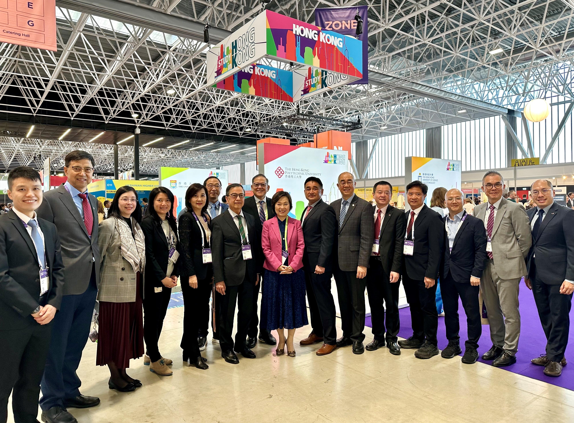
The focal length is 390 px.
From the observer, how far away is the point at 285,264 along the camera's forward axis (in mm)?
3631

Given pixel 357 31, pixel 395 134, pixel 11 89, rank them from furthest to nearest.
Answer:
pixel 395 134, pixel 11 89, pixel 357 31

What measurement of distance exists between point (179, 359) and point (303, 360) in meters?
1.15

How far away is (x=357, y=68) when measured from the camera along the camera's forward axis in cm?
462

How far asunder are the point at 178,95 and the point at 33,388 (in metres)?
16.8

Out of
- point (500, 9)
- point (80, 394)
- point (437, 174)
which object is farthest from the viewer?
point (500, 9)

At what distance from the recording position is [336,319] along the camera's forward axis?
15.8 ft

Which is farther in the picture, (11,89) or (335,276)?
(11,89)

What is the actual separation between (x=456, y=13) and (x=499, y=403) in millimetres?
11115

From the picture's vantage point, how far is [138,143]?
62.6 ft

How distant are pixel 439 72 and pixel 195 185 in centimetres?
1325

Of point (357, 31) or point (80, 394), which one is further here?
point (357, 31)

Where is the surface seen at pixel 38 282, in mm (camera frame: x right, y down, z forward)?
(-1399, 401, 2199)

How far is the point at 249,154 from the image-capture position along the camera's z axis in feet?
98.9

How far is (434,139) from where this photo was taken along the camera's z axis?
76.1ft

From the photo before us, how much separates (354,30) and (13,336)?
4.36 metres

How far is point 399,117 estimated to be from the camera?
2264cm

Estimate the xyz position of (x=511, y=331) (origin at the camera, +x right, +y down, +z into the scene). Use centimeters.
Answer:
(198, 106, 344)

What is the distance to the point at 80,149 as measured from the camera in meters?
26.6

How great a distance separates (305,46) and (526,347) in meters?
3.76

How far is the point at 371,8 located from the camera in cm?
1015

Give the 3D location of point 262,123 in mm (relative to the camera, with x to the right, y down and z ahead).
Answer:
(-1278, -4620, 20391)
